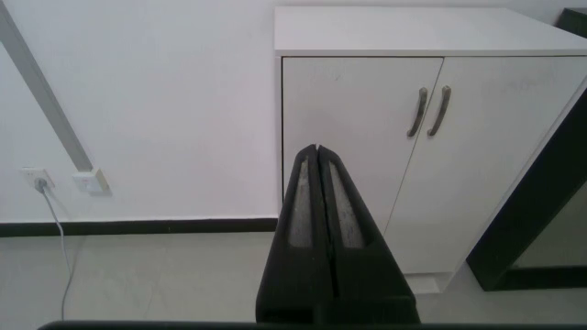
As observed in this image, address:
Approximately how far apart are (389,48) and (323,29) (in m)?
0.11

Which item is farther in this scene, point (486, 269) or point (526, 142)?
point (486, 269)

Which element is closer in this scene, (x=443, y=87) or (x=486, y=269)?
(x=443, y=87)

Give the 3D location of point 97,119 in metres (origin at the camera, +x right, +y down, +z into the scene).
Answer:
(-0.483, -0.119, 0.745)

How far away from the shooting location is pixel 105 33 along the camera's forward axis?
0.62 meters

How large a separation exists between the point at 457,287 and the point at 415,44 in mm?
819

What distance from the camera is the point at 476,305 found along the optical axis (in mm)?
899

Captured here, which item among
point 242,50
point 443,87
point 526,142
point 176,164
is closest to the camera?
point 443,87

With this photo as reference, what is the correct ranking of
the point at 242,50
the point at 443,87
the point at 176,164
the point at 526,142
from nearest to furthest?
the point at 443,87 → the point at 526,142 → the point at 242,50 → the point at 176,164

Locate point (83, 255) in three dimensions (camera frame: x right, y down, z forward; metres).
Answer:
(-0.674, 0.282, 0.970)

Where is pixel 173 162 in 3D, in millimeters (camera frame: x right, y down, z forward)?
(-334, -15, 848)

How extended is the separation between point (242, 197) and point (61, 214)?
583 mm

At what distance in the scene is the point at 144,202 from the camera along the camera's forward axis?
943mm

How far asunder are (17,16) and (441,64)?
780mm

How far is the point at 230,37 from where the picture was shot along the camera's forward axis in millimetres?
638

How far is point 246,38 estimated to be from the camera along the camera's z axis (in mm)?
642

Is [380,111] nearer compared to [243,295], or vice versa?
[380,111]

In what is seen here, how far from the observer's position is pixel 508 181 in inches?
23.60

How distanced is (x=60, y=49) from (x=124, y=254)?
24.90 inches

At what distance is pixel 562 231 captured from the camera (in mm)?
724

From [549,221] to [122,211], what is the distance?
115.7 cm

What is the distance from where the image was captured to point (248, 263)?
3.164 ft

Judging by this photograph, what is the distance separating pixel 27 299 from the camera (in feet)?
2.86
